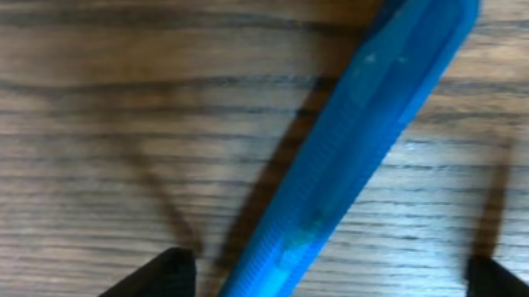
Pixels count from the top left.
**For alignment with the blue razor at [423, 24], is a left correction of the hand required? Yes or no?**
no

